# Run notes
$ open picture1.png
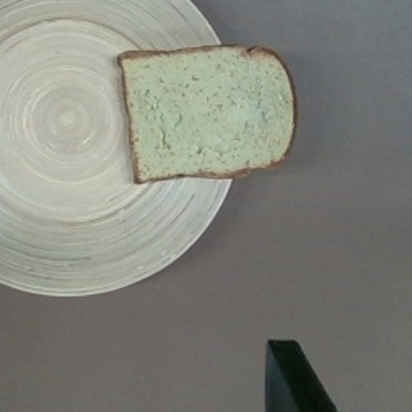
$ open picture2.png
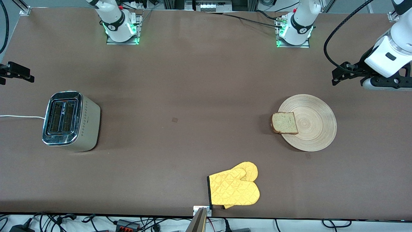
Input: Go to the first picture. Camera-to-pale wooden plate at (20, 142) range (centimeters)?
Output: 56.9cm
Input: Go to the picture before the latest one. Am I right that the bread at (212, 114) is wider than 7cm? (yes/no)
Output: yes
